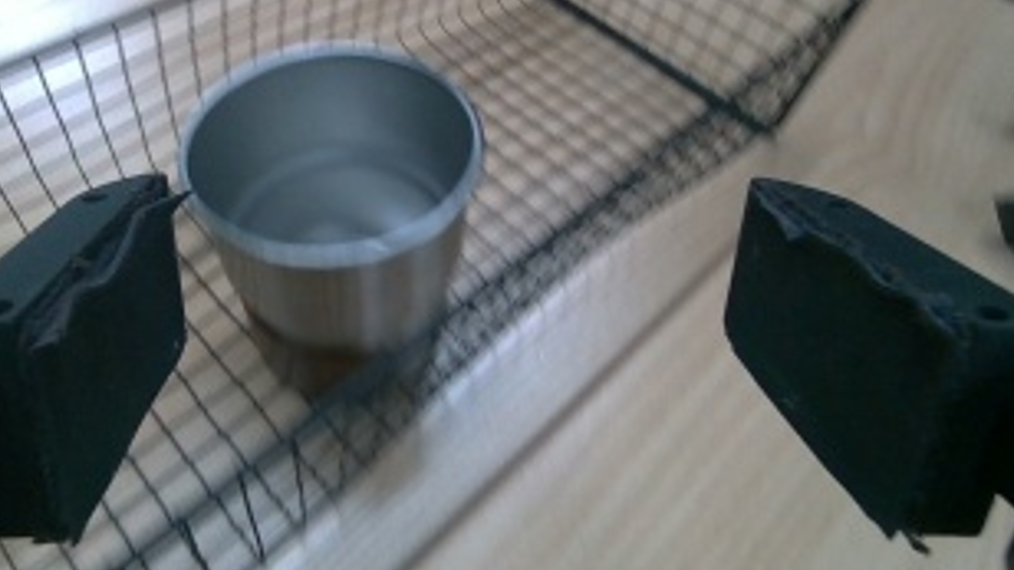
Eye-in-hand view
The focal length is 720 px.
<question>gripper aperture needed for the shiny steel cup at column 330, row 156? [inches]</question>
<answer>3.0 inches.</answer>
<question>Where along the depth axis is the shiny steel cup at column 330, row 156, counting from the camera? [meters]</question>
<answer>0.231 meters.</answer>
